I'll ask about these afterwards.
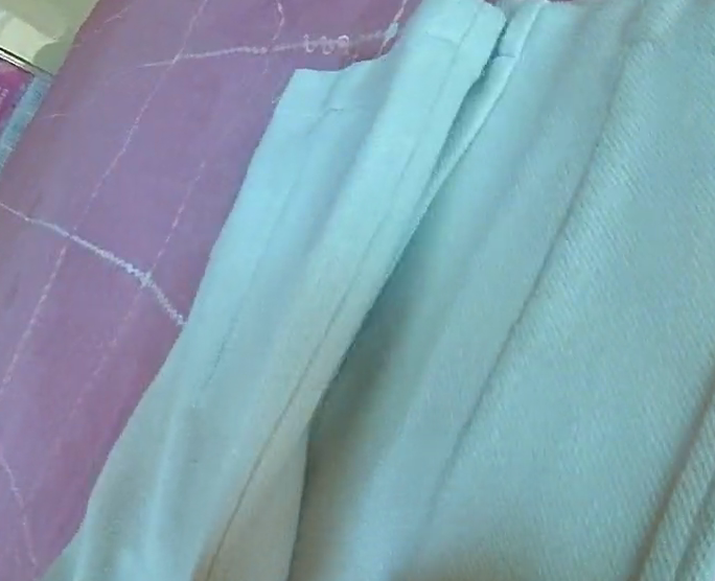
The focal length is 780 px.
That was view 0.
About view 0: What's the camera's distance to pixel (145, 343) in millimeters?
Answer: Maybe 300 mm.
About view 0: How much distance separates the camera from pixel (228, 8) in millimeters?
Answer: It's roughly 420 mm from the lens.
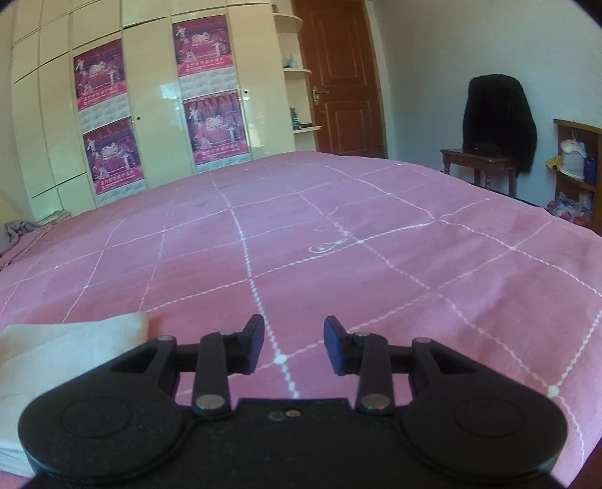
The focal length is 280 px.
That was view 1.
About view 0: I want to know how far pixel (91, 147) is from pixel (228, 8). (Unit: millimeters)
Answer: 196 mm
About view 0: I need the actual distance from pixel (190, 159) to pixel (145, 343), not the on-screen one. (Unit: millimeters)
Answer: 96 mm or so.
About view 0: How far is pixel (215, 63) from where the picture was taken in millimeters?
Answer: Estimated at 386 mm.
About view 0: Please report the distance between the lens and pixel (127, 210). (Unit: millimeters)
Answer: I'd estimate 398 mm.
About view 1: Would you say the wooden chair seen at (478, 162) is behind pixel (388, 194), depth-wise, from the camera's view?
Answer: yep
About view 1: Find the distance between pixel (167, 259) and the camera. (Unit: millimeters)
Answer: Its depth is about 431 mm.
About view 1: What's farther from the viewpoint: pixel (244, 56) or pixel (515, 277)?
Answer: My answer is pixel (244, 56).
